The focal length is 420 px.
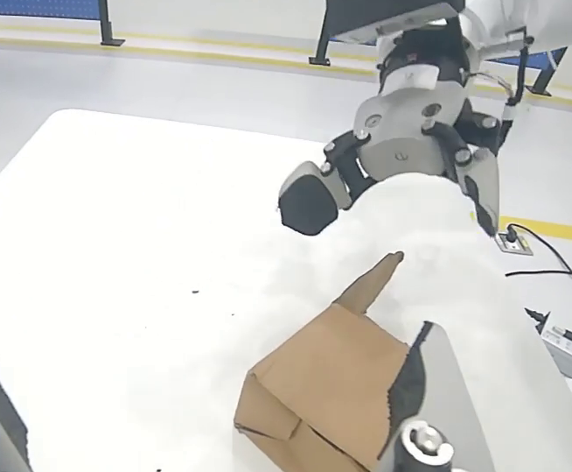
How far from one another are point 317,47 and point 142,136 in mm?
2607

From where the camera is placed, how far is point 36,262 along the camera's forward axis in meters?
0.36

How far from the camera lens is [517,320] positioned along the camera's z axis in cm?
45.3

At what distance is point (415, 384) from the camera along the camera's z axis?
104 millimetres

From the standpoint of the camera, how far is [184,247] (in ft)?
1.40

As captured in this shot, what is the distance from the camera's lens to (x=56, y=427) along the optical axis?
24.3cm

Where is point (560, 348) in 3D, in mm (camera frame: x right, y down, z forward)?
(727, 301, 1206)

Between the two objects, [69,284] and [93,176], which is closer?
[69,284]

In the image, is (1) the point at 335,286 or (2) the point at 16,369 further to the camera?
(1) the point at 335,286

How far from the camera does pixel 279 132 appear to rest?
85.12 inches

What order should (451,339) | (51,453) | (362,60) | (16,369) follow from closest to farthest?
(51,453) → (16,369) → (451,339) → (362,60)

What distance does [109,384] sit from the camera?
0.921 ft

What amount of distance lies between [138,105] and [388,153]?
2.12 metres

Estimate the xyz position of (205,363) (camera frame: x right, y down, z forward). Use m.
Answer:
(-0.062, 0.100, 0.317)

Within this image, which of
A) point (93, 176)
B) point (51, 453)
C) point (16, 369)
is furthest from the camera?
point (93, 176)

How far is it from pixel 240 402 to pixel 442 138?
8.48 inches

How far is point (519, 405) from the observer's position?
1.190 feet

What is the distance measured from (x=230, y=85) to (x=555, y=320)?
6.516 feet

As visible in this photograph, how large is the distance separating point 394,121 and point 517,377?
9.87 inches

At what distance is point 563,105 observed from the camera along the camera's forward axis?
3093 mm

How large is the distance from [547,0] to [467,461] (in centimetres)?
36.2

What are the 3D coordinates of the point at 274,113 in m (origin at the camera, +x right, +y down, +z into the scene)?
(-0.069, -0.635, 2.337)

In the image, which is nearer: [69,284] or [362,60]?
[69,284]
